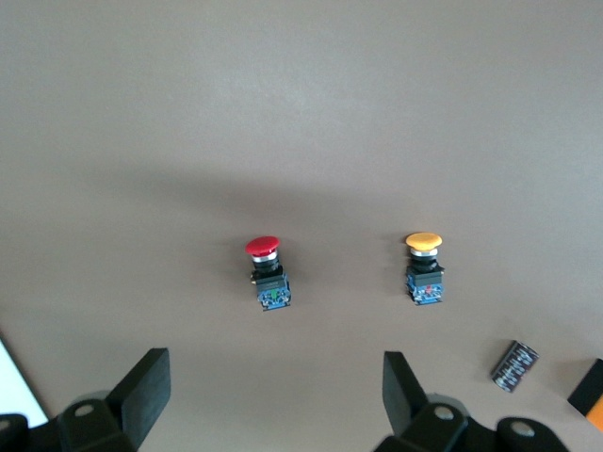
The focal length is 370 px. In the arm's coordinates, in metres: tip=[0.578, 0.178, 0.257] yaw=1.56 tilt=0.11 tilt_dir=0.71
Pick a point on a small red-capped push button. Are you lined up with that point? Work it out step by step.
Small red-capped push button: at (260, 247)
Going straight down, the gripper lands at: (274, 234)
Gap right in the picture ≈ -0.016 m
Gap up in the picture ≈ -0.009 m
Picture right, in the arm's axes = (cos(yaw), sin(yaw)) = (cos(1.56), sin(1.56)) = (0.011, 1.000)
Picture up, in the arm's axes = (-sin(yaw), cos(yaw)) = (-1.000, 0.011)
Move = gap right × picture right + gap up × picture up = -0.016 × (0.011, 1.000) + (-0.009) × (-1.000, 0.011) = (0.009, -0.016) m
Target = tip + move = (0.578, 0.178) + (0.009, -0.016) = (0.587, 0.162) m
Distance to move = √(0.009² + (-0.016)²) = 0.018 m
Lined up (within 0.02 m)? 0.018 < 0.02, so yes
